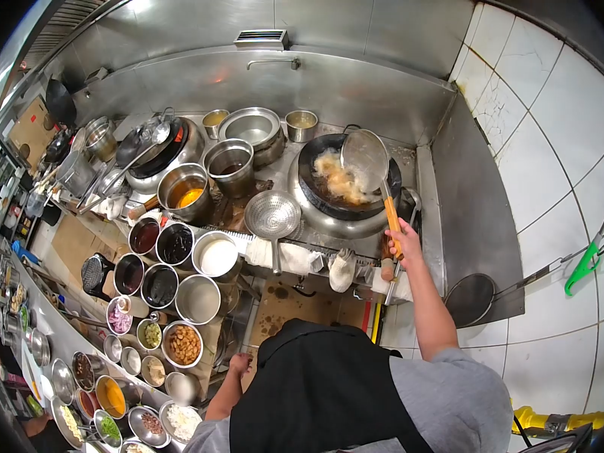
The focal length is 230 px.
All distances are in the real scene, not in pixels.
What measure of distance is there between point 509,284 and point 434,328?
0.272 metres

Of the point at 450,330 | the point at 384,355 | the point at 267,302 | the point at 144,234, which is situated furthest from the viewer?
the point at 267,302

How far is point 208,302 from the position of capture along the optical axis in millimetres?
751

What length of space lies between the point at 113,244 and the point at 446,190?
2414mm

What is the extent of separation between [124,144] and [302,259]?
113.0cm

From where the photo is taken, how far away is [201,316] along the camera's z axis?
0.721 meters

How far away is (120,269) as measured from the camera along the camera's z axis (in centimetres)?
70.2

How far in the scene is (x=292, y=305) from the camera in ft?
4.644

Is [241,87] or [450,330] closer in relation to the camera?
[450,330]

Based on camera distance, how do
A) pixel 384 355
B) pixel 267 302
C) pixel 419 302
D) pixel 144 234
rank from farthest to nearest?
pixel 267 302
pixel 144 234
pixel 419 302
pixel 384 355

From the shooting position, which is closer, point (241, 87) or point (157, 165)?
point (157, 165)

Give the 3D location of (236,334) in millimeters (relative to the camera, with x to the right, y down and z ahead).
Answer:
(-391, 635, 1223)

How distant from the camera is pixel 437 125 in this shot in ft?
3.297

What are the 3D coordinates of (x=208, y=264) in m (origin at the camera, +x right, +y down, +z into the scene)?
(-0.345, 0.140, 0.797)

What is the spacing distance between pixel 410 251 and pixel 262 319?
1099mm

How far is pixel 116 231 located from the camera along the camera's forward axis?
1.600 meters

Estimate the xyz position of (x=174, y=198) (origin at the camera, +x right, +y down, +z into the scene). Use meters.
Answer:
(-0.569, -0.128, 0.915)

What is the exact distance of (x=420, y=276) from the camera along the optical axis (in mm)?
523

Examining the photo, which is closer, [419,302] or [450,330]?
[450,330]

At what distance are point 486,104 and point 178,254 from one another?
1331 millimetres

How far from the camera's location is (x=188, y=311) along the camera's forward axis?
2.342ft

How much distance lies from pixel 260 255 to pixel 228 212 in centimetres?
28.0

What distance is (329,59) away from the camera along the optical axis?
0.885 m
